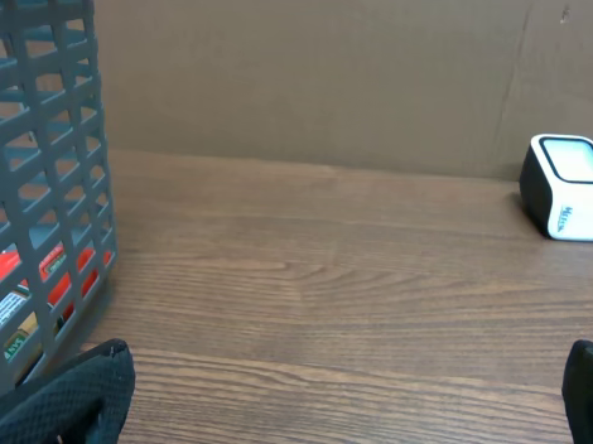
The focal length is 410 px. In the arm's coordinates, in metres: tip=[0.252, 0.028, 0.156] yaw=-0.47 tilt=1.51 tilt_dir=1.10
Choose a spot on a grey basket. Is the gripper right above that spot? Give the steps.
Grey basket: at (10, 184)
Where the gripper would land: below the picture
Offset right in the picture ≈ -0.156 m
Offset up in the picture ≈ 0.109 m
Picture right, in the arm's axes = (cos(yaw), sin(yaw)) = (cos(-0.47), sin(-0.47)) = (0.892, -0.453)
Picture up, in the arm's axes = (-sin(yaw), cos(yaw)) = (0.453, 0.892)
Move = offset right × picture right + offset up × picture up = -0.156 × (0.892, -0.453) + 0.109 × (0.453, 0.892) = (-0.090, 0.168) m
Goal = tip + move = (0.252, 0.028) + (-0.090, 0.168) = (0.162, 0.196) m
Distance to move = √((-0.090)² + 0.168²) = 0.191 m
Lined up (within 0.02 m)? 0.191 ≥ 0.02, so no
